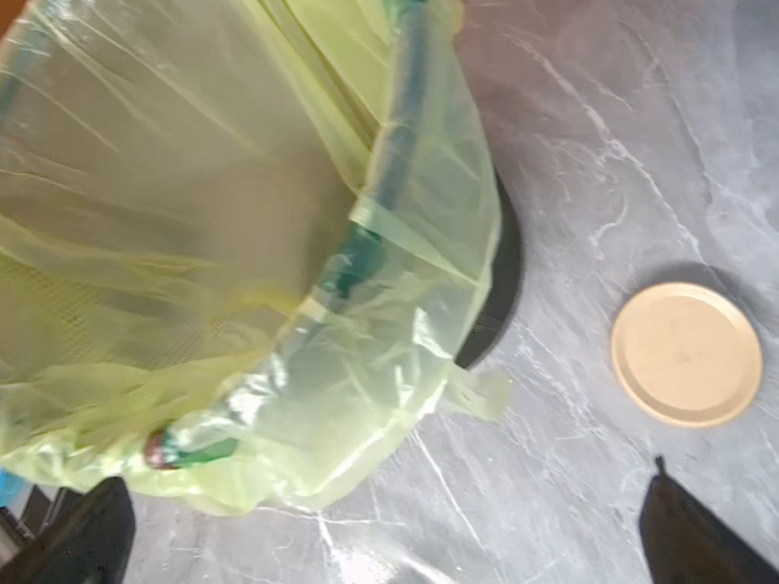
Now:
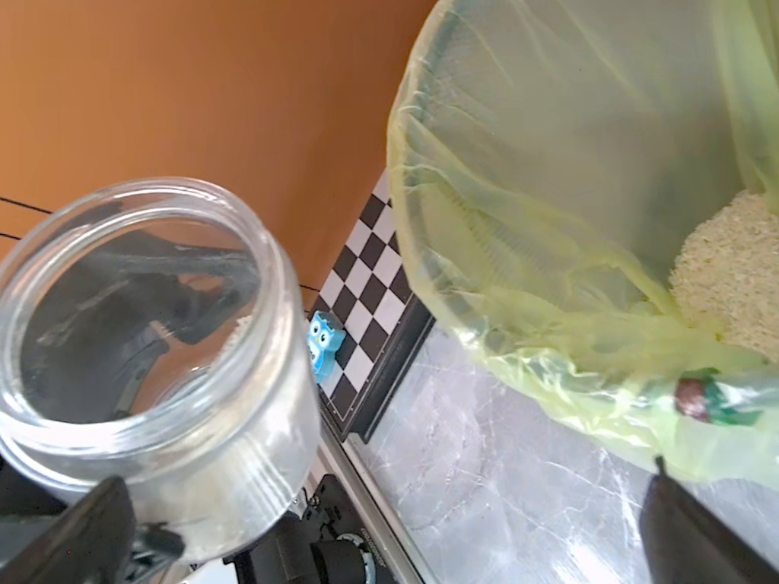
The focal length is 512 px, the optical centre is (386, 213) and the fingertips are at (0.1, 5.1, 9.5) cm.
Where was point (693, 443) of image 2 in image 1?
[225, 480]
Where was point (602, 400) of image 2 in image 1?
[92, 473]
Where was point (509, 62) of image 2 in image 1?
[93, 120]
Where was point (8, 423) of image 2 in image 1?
out of view
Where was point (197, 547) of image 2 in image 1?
out of view
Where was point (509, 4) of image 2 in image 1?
[76, 61]
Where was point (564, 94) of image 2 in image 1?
[169, 146]
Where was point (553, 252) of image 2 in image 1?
[178, 305]
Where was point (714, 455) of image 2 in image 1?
[244, 485]
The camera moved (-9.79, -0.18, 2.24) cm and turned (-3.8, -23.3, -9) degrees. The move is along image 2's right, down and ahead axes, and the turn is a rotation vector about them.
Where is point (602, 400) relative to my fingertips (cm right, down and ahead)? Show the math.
Match in image 1: (92, 473)
Lens distortion: small
Corrected for the turn = (92, 473) rotated by (3.8, 23.3, 9) degrees = (303, 374)
Shift in x = 303 - 602 = -299 px
Pixels from centre = 303 - 386 = -83 px
Depth = (focal length * move right - pixels from centre * move ahead) / shift = (512 * (-9.79) - (-83) * 2.24) / (-299) = (-5012.48 - (-185.92)) / (-299) = -4826.56 / (-299) = 16.1 cm
Right of the camera ≈ 6.8 cm
Down from the camera ≈ 5.5 cm
From the fingertips = (right, down, depth) - fingertips = (6.8, 5.5, 16.1) - (0.1, 5.1, 9.5) = (6.7, 0.4, 6.6) cm
Between the fingers? no
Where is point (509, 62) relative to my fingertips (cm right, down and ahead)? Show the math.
Match in image 1: (93, 120)
Lens distortion: small
Corrected for the turn = (93, 120) rotated by (3.8, 23.3, 9) degrees = (343, 73)
Shift in x = 343 - 509 = -166 px
Pixels from centre = 343 - 386 = -43 px
Depth = (focal length * move right - pixels from centre * move ahead) / shift = (512 * (-9.79) - (-43) * 2.24) / (-166) = (-5012.48 - (-96.32)) / (-166) = -4916.16 / (-166) = 29.6 cm
Right of the camera ≈ 7.1 cm
Down from the camera ≈ -8.1 cm
From the fingertips = (right, down, depth) - fingertips = (7.1, -8.1, 29.6) - (0.1, 5.1, 9.5) = (7.0, -13.2, 20.1) cm
Between the fingers? no
